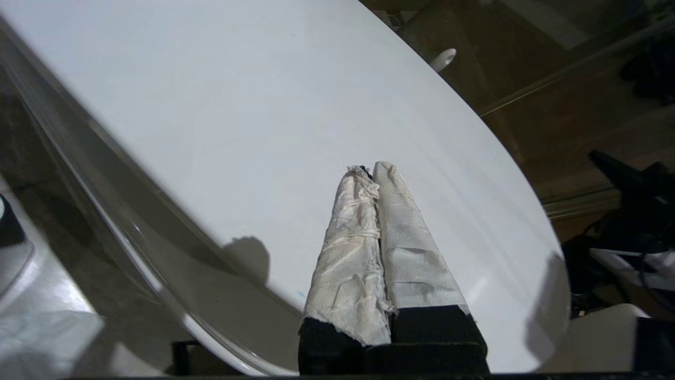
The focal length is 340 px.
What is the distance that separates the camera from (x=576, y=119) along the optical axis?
1.472 metres

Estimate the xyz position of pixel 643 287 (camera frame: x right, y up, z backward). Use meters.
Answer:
(0.427, -0.130, -0.487)

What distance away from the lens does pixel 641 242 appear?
46.7 cm

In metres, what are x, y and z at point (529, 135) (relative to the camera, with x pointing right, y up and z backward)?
(0.893, 0.282, -1.629)

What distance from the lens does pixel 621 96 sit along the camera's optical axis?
4.403ft

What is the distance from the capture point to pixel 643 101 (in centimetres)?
129.3

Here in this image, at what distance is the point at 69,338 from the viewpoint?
528 millimetres

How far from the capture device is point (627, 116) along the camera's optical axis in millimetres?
1338

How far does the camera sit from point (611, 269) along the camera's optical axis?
1.657 feet

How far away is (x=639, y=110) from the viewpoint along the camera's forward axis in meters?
1.306

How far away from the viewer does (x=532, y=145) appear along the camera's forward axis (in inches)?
64.06
